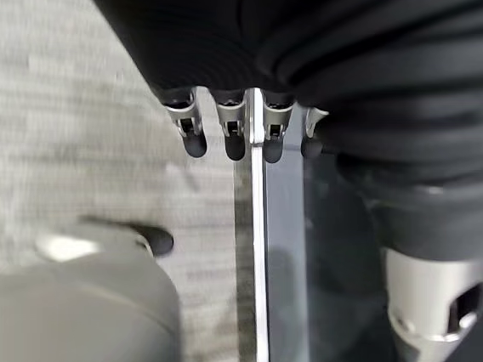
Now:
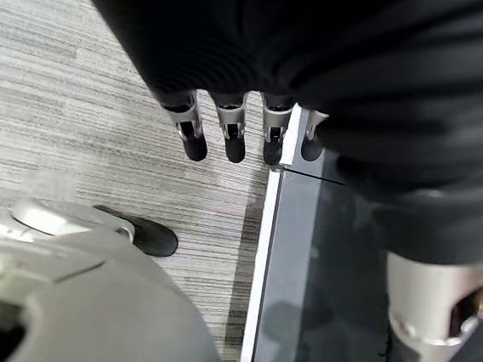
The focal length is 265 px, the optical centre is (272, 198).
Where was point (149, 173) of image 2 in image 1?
[130, 175]
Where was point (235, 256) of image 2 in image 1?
[233, 242]
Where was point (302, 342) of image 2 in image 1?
[311, 310]
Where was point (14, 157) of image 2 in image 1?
out of view
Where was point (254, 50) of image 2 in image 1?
on the gripper
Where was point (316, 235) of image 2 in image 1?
[308, 208]
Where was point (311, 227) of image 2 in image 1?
[302, 200]
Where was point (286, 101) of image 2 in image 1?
on the gripper
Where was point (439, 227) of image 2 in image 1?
on the gripper
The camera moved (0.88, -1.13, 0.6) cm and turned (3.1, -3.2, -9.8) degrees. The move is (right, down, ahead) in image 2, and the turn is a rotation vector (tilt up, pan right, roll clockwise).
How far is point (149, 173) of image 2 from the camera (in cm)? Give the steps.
Same point in image 1: (130, 175)
Lens distortion: small
Corrected for the turn = (130, 175) rotated by (-3.1, 3.2, 9.8) degrees = (154, 168)
Shift in x = 154 - 149 = 5 px, too small to triangulate
Depth ≈ 59.4 cm
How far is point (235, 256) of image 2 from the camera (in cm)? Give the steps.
Same point in image 1: (233, 242)
Lens distortion: small
Corrected for the turn = (233, 242) rotated by (-3.1, 3.2, 9.8) degrees = (239, 250)
Shift in y = 250 - 256 = -6 px, too small to triangulate
Depth ≈ 66.5 cm
